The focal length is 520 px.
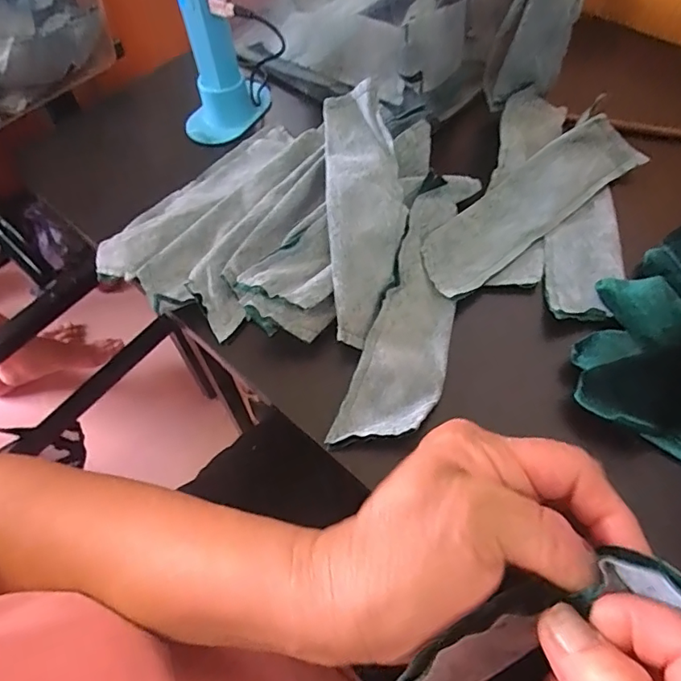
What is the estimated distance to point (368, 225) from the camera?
0.332 m

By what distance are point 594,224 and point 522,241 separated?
0.179 ft

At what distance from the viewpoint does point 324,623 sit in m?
0.187

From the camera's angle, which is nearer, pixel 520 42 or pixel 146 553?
pixel 146 553

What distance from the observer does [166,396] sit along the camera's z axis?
1186 mm

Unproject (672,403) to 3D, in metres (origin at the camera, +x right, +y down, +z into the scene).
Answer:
(0.177, 0.034, 0.279)

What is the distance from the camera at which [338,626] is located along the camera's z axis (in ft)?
0.605

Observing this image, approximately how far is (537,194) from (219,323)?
241 mm

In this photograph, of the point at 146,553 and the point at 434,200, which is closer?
the point at 146,553

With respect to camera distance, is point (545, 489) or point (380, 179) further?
point (380, 179)

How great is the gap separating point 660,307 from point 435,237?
143 mm

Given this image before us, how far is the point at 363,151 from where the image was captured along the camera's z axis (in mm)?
354

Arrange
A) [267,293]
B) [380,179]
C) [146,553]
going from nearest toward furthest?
[146,553] → [267,293] → [380,179]

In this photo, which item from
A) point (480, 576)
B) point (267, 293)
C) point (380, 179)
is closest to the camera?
point (480, 576)

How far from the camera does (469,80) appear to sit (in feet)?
1.429

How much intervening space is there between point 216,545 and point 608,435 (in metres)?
0.232

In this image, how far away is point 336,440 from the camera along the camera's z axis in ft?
0.964

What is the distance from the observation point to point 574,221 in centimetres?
36.6

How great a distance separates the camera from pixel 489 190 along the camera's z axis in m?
0.381

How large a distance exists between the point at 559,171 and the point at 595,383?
174 millimetres

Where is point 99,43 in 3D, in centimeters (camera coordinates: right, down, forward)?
(-22.5, -27.7, 48.6)

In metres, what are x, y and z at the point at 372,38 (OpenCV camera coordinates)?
(0.025, -0.236, 0.406)

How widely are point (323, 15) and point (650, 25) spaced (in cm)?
31.7
